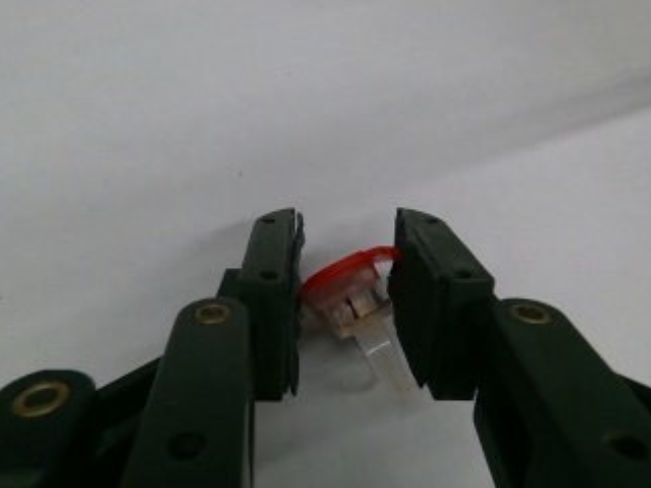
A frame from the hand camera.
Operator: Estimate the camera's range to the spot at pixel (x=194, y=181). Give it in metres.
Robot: 0.116 m
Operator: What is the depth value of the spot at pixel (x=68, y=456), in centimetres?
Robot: 5.0 cm
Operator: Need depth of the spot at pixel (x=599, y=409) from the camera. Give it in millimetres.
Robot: 53 mm
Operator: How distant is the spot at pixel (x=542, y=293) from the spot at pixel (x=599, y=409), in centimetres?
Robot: 7.5 cm
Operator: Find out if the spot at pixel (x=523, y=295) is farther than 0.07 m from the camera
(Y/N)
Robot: Y
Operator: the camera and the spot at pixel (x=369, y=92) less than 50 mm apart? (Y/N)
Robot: N
